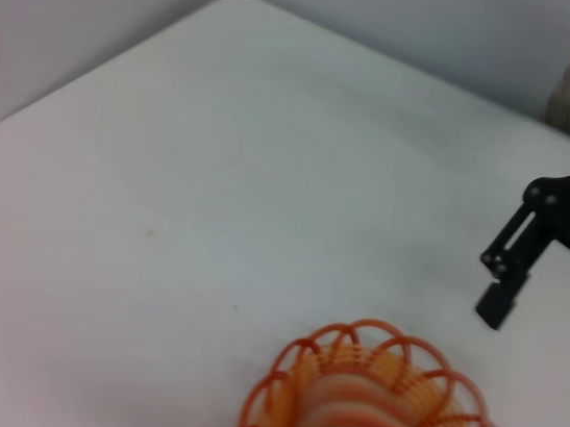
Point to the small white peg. I can't tell, because I don't see any small white peg.
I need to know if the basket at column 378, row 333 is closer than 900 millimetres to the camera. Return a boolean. True
